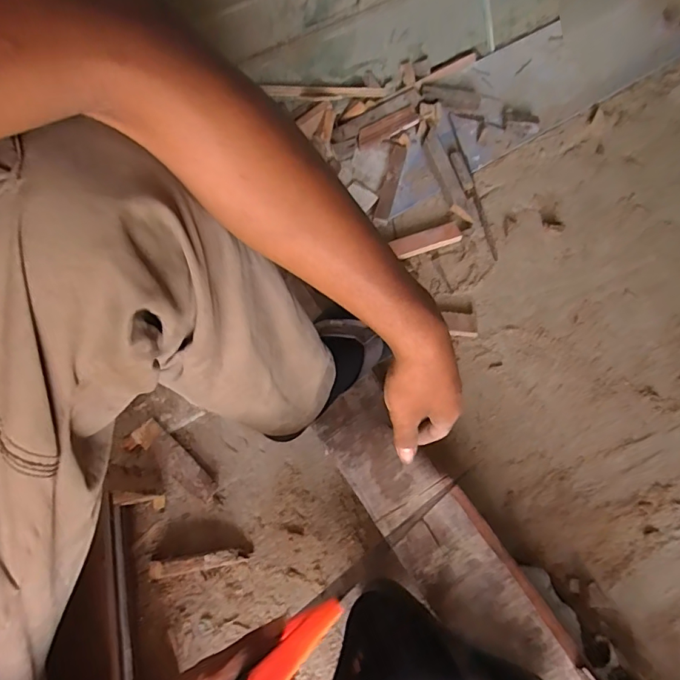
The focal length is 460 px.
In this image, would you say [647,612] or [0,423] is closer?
[0,423]

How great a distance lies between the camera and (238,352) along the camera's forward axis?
34.1 centimetres

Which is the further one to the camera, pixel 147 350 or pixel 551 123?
pixel 551 123

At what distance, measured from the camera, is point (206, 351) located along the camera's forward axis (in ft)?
0.961

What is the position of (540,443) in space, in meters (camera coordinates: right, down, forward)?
(0.325, 0.167, 0.746)

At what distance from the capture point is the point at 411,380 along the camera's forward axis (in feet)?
1.124

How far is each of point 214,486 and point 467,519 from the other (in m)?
0.363

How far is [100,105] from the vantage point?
194mm

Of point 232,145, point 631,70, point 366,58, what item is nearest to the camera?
point 232,145

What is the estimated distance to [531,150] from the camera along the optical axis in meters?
0.944

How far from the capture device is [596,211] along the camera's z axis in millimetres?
910

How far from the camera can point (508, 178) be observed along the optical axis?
91.6 centimetres

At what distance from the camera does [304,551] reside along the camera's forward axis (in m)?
0.672

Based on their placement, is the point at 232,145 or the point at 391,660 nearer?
the point at 232,145

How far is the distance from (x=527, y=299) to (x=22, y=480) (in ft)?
2.602

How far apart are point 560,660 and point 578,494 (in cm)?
24.9

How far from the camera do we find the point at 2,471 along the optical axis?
0.767ft

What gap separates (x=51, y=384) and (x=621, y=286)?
3.004ft

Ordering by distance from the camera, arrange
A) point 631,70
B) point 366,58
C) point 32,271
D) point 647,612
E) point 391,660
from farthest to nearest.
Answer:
point 631,70, point 366,58, point 647,612, point 391,660, point 32,271

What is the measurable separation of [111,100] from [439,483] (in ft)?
1.841

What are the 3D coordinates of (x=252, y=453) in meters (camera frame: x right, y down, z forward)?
(-0.135, 0.175, 0.708)

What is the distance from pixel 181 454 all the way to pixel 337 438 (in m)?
0.240

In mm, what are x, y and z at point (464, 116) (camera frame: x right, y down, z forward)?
(254, -457, 939)
